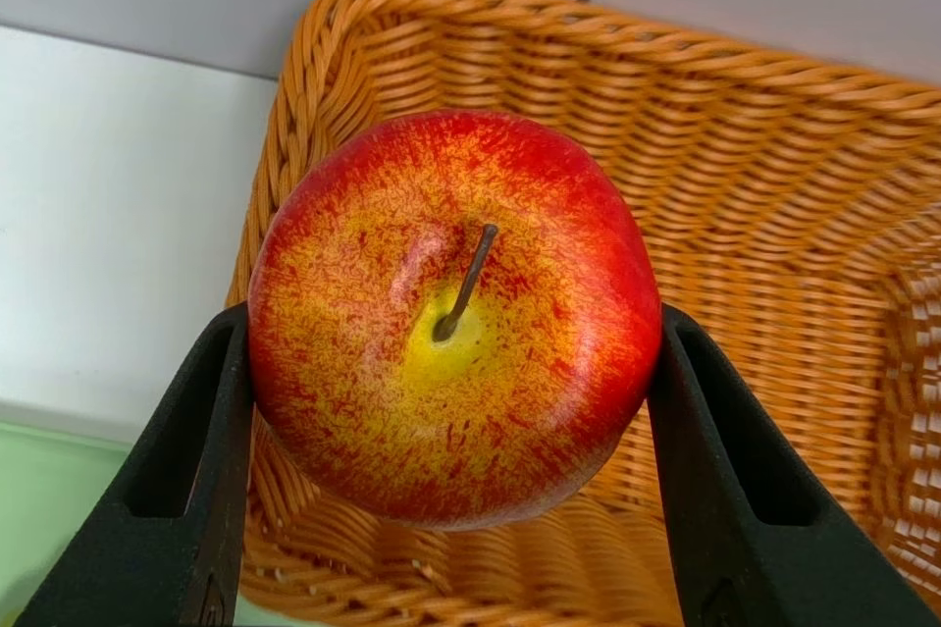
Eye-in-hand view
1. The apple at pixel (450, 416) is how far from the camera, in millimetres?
98 millimetres, roughly.
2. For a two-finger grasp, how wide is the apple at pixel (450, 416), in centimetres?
Best guess: 6.8 centimetres.
